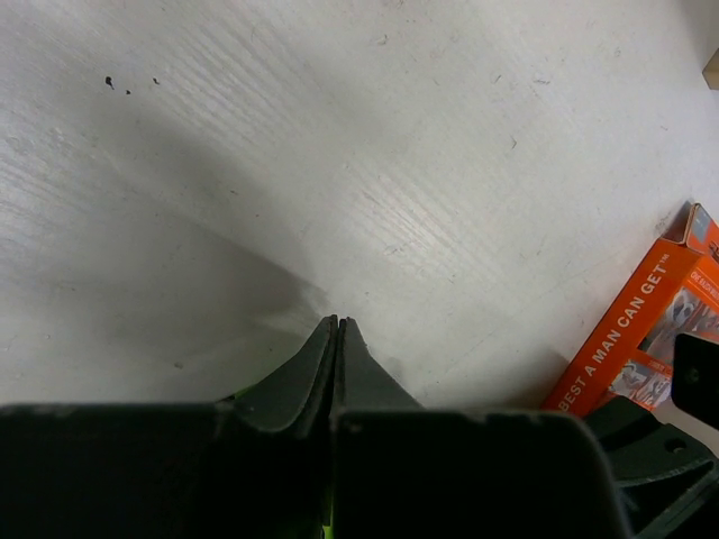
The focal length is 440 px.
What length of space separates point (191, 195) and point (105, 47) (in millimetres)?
41

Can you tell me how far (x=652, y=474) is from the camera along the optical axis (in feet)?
0.58

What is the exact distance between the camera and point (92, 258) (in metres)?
0.12

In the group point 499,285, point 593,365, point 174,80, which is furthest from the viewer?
point 593,365

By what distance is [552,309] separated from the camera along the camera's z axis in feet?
0.75

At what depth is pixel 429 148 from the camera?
6.12 inches

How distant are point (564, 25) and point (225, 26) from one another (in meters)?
0.12

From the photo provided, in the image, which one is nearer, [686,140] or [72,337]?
[72,337]

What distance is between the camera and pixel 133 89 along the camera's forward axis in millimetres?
111

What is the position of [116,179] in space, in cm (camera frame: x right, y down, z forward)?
(-6.5, -2.6, 11.8)

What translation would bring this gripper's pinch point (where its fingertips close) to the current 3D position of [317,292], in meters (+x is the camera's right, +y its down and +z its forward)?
(-0.009, -0.011, 0.011)

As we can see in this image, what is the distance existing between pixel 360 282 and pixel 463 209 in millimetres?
50

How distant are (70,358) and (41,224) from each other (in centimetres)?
4.3

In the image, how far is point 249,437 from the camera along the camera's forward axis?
0.04 meters

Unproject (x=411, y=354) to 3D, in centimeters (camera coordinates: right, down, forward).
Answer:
(2.4, 3.5, 19.6)

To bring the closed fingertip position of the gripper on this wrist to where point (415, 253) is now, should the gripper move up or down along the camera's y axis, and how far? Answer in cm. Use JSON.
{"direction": "up", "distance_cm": 2.6}

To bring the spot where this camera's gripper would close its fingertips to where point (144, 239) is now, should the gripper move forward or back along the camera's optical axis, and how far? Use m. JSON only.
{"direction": "back", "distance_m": 0.022}

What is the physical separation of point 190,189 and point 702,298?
0.875 ft

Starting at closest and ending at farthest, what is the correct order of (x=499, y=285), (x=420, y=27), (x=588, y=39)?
(x=420, y=27) → (x=588, y=39) → (x=499, y=285)

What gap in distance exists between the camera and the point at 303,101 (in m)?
0.13

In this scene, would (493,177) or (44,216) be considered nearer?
(44,216)

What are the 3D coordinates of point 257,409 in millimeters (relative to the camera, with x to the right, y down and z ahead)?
(-17, 23, 74)

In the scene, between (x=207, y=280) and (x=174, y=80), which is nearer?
(x=174, y=80)

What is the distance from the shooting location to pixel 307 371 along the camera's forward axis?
0.10 metres

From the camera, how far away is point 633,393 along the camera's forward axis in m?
0.25

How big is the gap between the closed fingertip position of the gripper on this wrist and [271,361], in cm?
3.5

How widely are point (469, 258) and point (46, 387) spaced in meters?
0.16
